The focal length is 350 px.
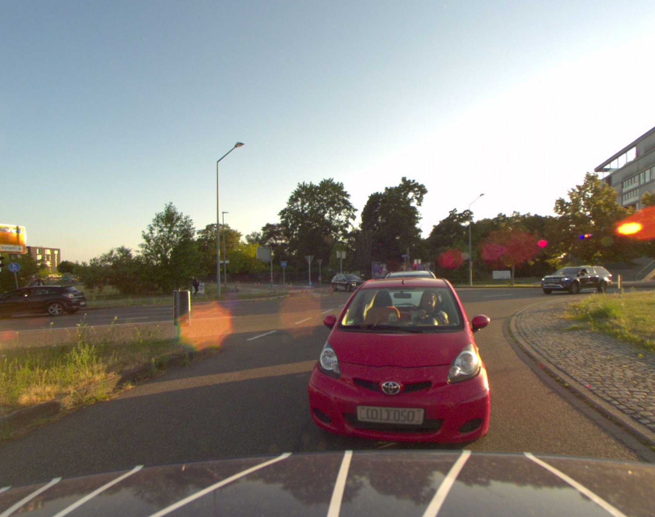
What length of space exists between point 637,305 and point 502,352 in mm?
9055

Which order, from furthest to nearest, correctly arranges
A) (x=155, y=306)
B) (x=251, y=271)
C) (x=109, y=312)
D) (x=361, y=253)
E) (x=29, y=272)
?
(x=251, y=271) → (x=361, y=253) → (x=29, y=272) → (x=155, y=306) → (x=109, y=312)

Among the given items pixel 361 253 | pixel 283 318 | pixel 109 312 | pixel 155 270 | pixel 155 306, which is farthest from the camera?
pixel 361 253

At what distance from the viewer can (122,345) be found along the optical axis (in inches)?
275

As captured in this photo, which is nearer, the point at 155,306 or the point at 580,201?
the point at 155,306

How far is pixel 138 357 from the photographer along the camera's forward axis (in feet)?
21.3

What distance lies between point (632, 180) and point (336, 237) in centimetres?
6784

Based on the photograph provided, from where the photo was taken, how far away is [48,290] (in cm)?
1672

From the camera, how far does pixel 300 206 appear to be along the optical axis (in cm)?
6659

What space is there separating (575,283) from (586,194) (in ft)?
80.5

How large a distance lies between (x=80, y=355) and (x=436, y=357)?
6.05 m

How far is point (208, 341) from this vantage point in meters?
9.13

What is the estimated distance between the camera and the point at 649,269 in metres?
56.1

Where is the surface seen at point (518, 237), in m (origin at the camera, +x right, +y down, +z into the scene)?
(21.79, -2.35, 38.53)

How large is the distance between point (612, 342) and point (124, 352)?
9.83 meters

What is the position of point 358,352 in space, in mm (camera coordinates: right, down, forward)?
(304, 905, 3289)

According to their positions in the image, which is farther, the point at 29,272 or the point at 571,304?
the point at 29,272

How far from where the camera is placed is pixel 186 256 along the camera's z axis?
98.4 ft

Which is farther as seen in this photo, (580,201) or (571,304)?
(580,201)

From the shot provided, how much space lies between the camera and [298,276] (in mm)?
63640

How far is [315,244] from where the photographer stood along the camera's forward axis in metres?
72.9

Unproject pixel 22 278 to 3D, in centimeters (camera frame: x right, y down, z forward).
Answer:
(-2153, 148, 2621)

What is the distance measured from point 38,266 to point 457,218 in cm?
7035
